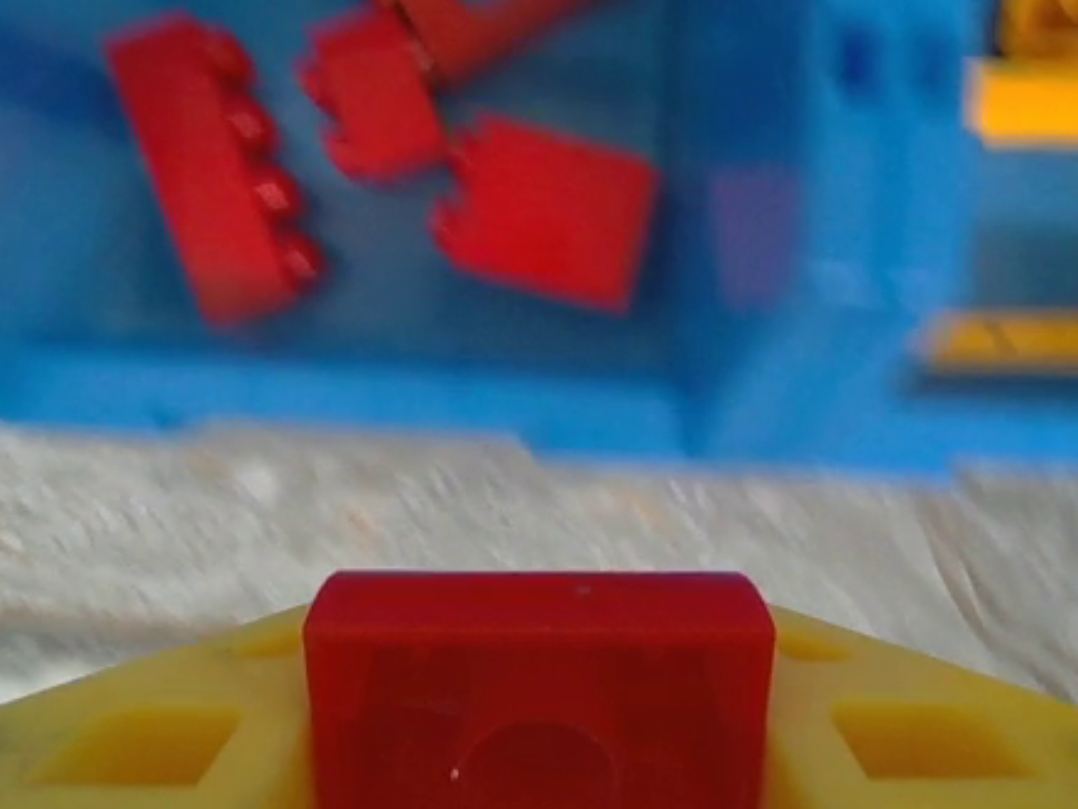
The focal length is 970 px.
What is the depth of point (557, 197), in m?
0.204
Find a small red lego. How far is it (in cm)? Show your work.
Location: (537, 685)
Opposite edges: (309, 725), (768, 725)
Span in pixels = 768 - 309 = 459 px
Physical span ≈ 3.2 cm
Depth = focal length * physical span / span in pixels = 970 * 3.2 / 459 = 6.8 cm
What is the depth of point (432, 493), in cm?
23.7
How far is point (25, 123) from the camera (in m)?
0.172
